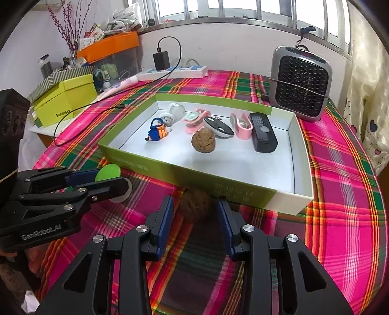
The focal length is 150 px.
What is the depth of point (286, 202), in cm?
10.8
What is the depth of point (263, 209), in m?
0.127
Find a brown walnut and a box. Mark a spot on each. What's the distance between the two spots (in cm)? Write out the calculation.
Brown walnut: at (196, 202), depth ≈ 12.0 cm
Box: at (194, 174), depth ≈ 12.5 cm
Difference across the image ≈ 2.3 cm
Depth difference = 12.5 − 12.0 = 0.5 cm
Distance = √(difference across the image² + depth difference²) = √(2.3² + 0.5²) = 2.4 cm
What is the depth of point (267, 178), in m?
0.150
